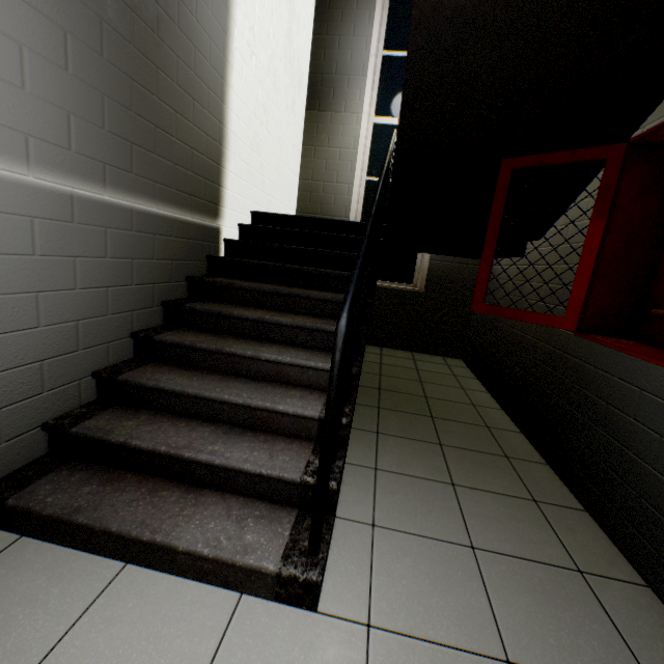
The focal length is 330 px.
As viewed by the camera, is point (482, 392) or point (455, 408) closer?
point (455, 408)

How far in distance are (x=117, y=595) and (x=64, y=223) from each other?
5.38 ft

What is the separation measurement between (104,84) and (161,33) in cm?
66

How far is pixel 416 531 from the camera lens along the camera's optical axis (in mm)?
1724

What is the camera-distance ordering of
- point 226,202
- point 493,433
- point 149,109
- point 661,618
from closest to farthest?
1. point 661,618
2. point 149,109
3. point 493,433
4. point 226,202

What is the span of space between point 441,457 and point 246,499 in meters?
1.51

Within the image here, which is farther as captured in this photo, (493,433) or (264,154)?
(264,154)

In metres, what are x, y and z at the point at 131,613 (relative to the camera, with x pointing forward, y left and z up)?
(1.19, 0.72, -1.01)

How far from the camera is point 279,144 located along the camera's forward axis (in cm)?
427

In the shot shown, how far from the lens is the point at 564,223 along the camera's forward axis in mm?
2816

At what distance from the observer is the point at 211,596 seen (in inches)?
50.5

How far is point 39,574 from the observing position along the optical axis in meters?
1.29

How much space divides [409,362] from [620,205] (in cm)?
332

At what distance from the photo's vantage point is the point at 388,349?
5.52m

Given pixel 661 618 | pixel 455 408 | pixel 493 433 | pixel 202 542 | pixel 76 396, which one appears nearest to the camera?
pixel 202 542

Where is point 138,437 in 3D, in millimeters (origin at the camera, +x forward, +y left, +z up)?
(1641, 956, -520)

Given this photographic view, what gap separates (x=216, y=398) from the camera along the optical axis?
71.4 inches

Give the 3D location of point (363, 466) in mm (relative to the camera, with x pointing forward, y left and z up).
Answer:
(2227, -212, -901)

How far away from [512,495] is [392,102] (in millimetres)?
5422

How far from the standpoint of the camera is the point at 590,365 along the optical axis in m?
2.21

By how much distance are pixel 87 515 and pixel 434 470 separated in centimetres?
194

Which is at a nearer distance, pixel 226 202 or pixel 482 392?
pixel 226 202

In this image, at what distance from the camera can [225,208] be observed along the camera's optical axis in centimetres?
314
